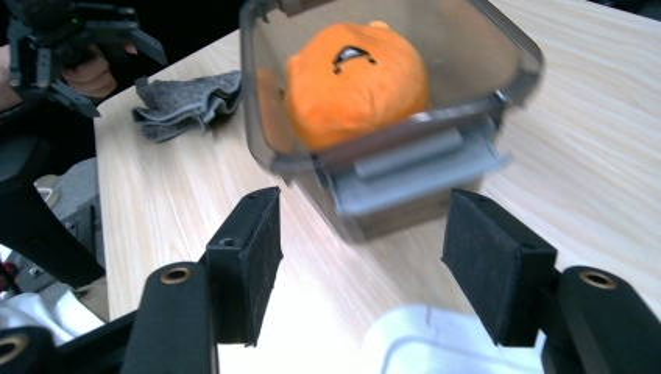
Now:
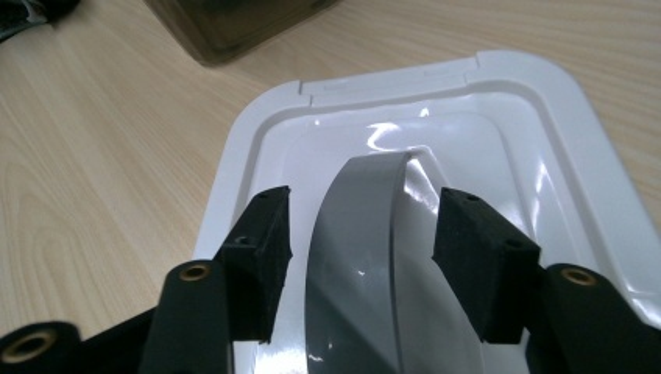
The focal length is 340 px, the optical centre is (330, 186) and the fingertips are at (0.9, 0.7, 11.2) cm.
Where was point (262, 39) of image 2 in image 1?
[394, 228]
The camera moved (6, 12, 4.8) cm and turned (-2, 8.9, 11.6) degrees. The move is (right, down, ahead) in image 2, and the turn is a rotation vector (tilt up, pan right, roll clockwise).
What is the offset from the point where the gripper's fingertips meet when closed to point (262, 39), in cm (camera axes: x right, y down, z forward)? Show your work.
Same point in image 1: (394, 228)
Lens distortion: small
Without the rotation = (394, 228) rotated by (2, -8.9, -11.6) degrees = (346, 207)
Parallax in y = 207 - 39 = 168 px
Pixels from centre = 207 - 186 = 21 px
Depth = (focal length · move down - pixels from centre · move ahead) / parallax = (340 · 12 - 21 · 4.8) / 168 = (4080 - 100.8) / 168 = 3979.2 / 168 = 23.7 cm
Right of the camera = (x - centre x) · depth / focal length = (262 - 330) · 23.7 / 340 = -4.7 cm
Down from the camera = (y - centre y) · depth / focal length = (39 - 186) · 23.7 / 340 = -10.2 cm
Offset = (right, down, depth) - fingertips = (-4.7, -10.2, 23.7) - (0.9, 0.7, 11.2) = (-5.6, -10.9, 12.5) cm
Between the fingers? no
